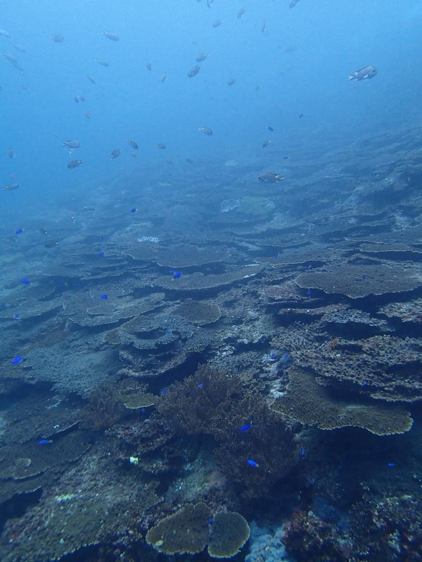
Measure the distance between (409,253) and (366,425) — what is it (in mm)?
6454

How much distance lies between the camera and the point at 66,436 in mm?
5633

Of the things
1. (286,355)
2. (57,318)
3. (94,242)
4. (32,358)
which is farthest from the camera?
(94,242)

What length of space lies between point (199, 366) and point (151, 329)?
75.5 inches

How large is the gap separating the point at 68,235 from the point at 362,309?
19.5 meters

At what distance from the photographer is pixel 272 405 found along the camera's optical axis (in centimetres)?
437

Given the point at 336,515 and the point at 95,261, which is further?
the point at 95,261

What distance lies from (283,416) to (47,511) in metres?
3.93

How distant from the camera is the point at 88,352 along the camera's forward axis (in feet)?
25.6

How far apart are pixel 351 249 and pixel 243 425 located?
7.05m

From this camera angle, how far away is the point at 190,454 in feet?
15.5

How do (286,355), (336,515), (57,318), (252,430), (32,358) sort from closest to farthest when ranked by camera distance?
(336,515) → (252,430) → (286,355) → (32,358) → (57,318)

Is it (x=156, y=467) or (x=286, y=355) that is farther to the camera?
(x=286, y=355)

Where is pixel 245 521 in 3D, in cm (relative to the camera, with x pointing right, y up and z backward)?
(44, -306, -365)

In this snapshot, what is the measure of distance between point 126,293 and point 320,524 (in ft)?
28.7

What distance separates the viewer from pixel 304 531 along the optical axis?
11.0 feet

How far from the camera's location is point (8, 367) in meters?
7.41

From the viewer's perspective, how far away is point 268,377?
5484 millimetres

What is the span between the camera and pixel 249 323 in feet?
23.8

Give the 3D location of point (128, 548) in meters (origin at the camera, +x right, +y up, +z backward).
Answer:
(-1.09, -3.51, -3.77)

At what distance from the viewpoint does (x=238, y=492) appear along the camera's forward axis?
13.1ft

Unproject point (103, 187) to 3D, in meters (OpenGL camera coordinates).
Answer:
(-14.06, 12.20, -37.38)

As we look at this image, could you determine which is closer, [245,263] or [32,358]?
[32,358]
